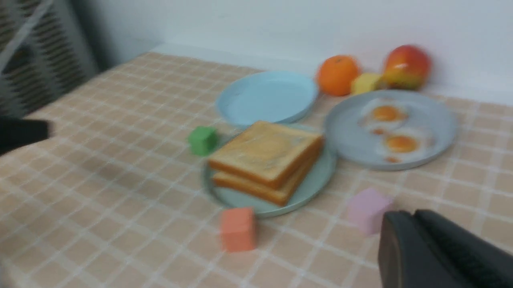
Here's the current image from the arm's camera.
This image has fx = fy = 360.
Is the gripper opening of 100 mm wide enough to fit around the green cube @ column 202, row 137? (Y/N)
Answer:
Y
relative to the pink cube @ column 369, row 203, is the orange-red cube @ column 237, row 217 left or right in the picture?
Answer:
left
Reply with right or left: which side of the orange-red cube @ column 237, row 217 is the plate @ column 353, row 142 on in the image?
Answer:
right
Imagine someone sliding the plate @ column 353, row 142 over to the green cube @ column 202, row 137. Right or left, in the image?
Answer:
left
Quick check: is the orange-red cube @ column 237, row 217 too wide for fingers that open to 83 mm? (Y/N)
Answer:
N
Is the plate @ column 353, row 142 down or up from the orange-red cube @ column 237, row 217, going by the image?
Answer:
up
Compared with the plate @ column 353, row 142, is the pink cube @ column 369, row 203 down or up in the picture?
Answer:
down
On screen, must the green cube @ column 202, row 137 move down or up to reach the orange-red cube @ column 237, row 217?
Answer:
down
